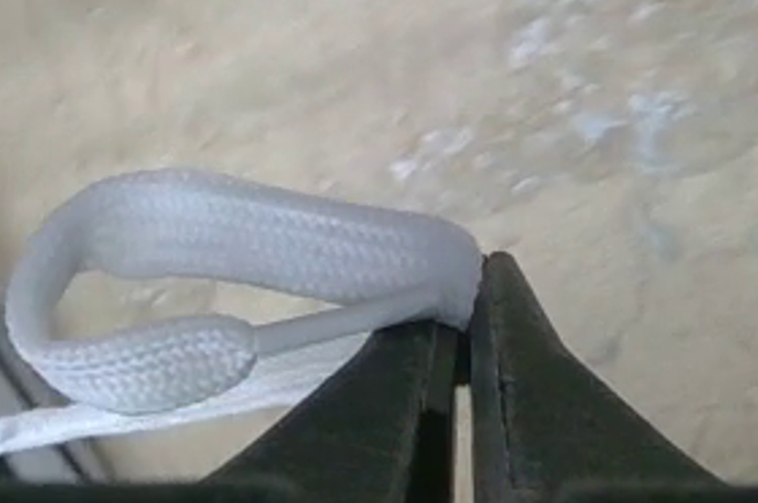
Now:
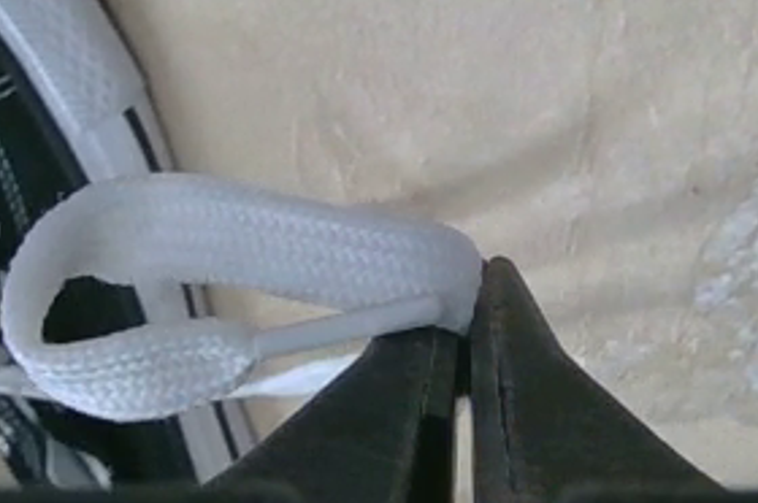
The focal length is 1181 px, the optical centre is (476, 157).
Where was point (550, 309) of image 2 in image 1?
[357, 118]
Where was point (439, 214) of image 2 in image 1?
[210, 43]
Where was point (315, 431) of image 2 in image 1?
on the gripper
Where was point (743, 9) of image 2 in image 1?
out of view
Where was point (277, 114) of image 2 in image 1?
out of view
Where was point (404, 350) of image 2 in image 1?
on the gripper
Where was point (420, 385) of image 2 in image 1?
on the gripper
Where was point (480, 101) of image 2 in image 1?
out of view
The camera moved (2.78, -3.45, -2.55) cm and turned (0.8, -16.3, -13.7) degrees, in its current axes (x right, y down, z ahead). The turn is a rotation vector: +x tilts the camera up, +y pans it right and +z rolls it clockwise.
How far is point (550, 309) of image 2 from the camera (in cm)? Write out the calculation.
Match in image 1: (357, 118)
Lens distortion: small
Corrected for the turn = (357, 118) rotated by (-0.8, 16.3, 13.7) degrees = (704, 147)
Disparity in y = 147 - 309 = -162 px
Pixels from centre = 147 - 157 = -10 px
Depth = (focal length × move down - pixels from centre × move ahead) / disparity = (1181 × (-3.45) - (-10) × (-2.55)) / (-162) = (-4074.45 - 25.5) / (-162) = -4099.95 / (-162) = 25.3 cm
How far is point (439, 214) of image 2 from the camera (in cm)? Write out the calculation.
Match in image 1: (210, 43)
Lens distortion: small
Corrected for the turn = (210, 43) rotated by (-0.8, 16.3, 13.7) degrees = (579, 43)
Disparity in y = 43 - 214 = -171 px
Pixels from centre = 43 - 157 = -114 px
Depth = (focal length × move down - pixels from centre × move ahead) / disparity = (1181 × (-3.45) - (-114) × (-2.55)) / (-171) = (-4074.45 - 290.7) / (-171) = -4365.15 / (-171) = 25.5 cm
